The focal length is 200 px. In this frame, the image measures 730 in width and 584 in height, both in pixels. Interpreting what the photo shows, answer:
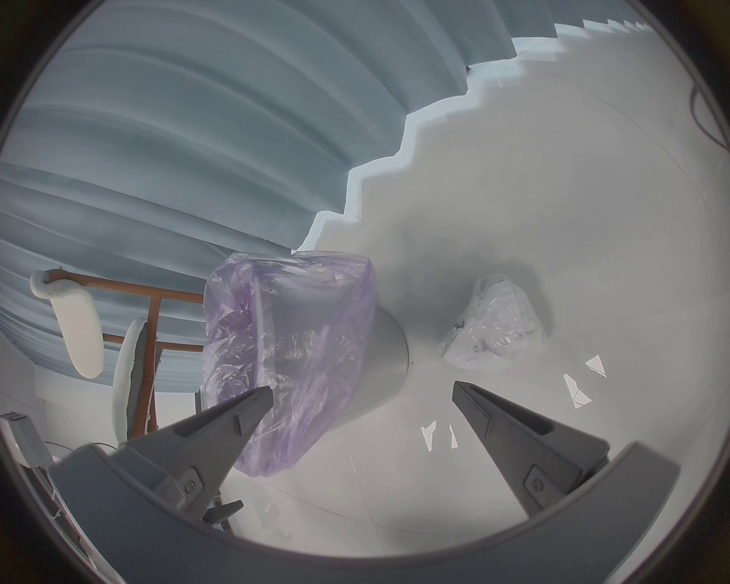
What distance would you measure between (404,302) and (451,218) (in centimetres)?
16.3

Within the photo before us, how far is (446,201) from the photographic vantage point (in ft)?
1.021

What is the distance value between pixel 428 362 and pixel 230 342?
11.51 inches

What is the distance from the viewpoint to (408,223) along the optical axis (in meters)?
0.361

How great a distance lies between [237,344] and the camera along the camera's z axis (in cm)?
23.6

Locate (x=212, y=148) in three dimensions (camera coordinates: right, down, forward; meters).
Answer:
(-0.268, -0.257, 0.245)

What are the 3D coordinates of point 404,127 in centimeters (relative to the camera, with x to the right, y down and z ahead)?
(9.9, -39.9, 38.4)

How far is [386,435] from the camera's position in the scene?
30.3 cm

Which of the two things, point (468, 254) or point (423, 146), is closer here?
point (468, 254)

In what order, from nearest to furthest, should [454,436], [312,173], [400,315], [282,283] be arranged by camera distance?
1. [282,283]
2. [454,436]
3. [400,315]
4. [312,173]

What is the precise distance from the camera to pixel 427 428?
0.260m

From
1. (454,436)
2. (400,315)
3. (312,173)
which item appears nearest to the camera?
(454,436)

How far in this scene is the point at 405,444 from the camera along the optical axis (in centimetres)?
27.6

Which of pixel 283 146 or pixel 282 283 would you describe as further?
pixel 283 146

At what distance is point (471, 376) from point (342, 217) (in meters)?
0.464

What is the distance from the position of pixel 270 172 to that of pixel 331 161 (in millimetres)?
181

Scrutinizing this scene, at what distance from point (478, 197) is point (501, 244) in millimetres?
92

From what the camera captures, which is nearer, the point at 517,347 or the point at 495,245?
the point at 517,347

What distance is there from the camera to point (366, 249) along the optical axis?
0.423m

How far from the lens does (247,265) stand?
176mm

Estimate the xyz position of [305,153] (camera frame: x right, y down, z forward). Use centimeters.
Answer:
(-13.1, -31.6, 38.0)

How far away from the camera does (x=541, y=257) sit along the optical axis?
0.663 feet

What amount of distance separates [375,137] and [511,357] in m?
0.453
